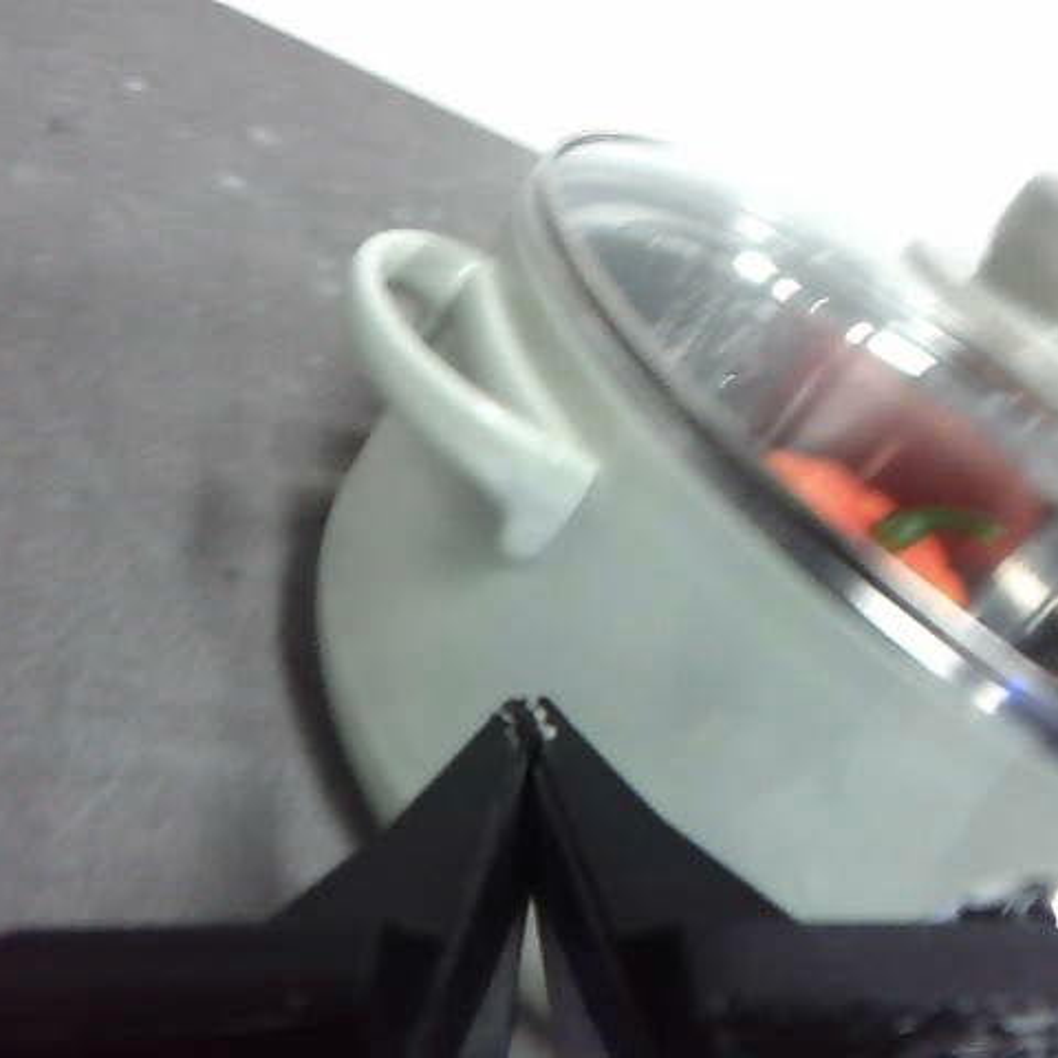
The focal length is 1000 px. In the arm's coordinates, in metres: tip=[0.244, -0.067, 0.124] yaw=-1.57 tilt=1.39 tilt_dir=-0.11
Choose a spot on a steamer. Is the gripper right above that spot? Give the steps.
Steamer: at (644, 640)
Going straight down, the gripper lands: below the picture
Error right in the picture: about 0.030 m
Error up in the picture: about 0.047 m
Picture right, in the arm's axes = (cos(yaw), sin(yaw)) = (cos(-1.57), sin(-1.57)) = (0.001, -1.000)
Picture up, in the arm's axes = (-sin(yaw), cos(yaw)) = (1.000, 0.001)
Move = error right * picture right + error up * picture up = 0.030 * (0.001, -1.000) + 0.047 * (1.000, 0.001) = (0.047, -0.030) m
New position = tip + move = (0.244, -0.067) + (0.047, -0.030) = (0.291, -0.097) m
Length of the move = sqrt(0.047^2 + (-0.030)^2) = 0.056 m
Lined up (within 0.02 m)? 0.056 >= 0.02, so no
